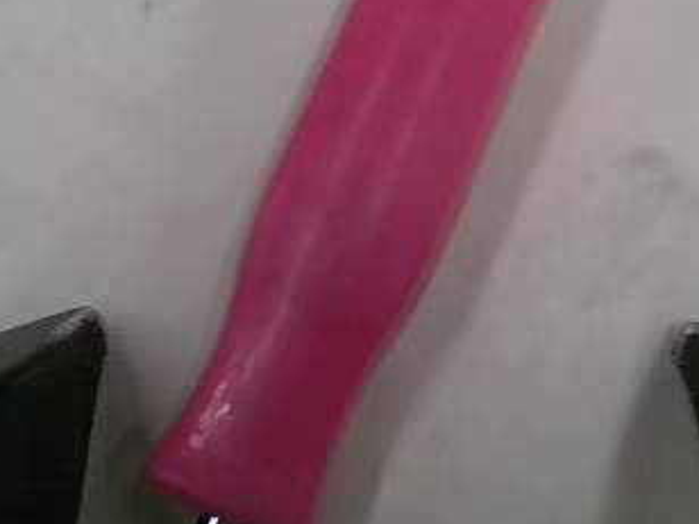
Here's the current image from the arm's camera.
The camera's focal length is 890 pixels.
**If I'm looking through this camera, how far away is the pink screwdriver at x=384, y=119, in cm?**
Approx. 9.0 centimetres.

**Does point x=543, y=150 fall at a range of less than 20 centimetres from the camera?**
Yep.

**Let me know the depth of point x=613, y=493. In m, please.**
Approx. 0.097 metres.

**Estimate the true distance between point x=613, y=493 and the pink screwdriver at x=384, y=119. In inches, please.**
Approx. 1.9 inches.

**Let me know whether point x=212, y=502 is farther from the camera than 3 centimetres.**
Yep.

